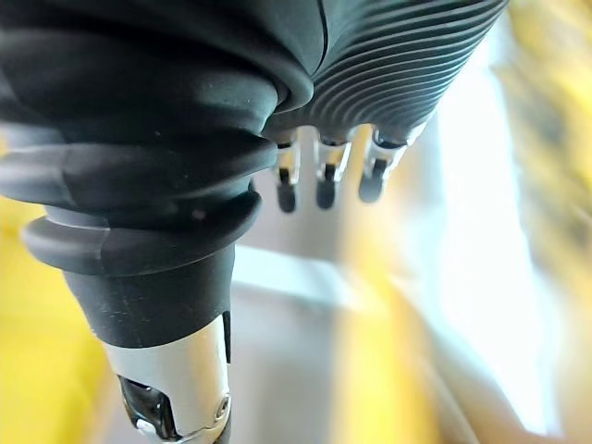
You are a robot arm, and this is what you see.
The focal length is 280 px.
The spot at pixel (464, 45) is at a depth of 0.067 m.
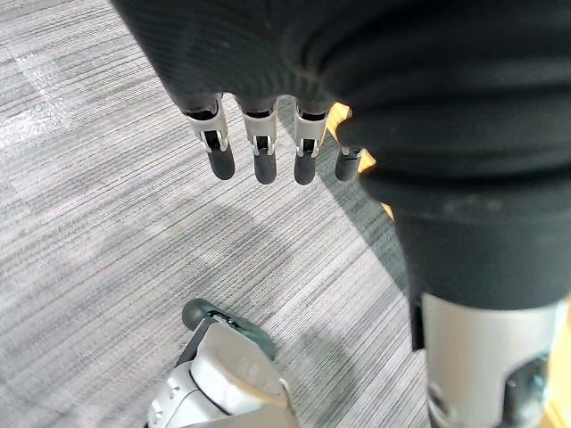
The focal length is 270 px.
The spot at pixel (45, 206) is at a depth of 0.441 m.
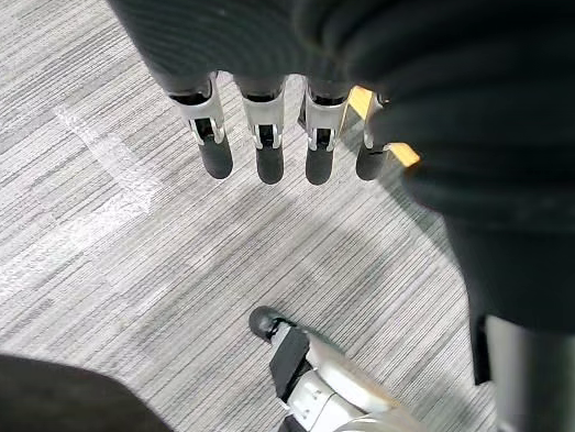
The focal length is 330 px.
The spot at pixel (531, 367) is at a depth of 0.068 m.
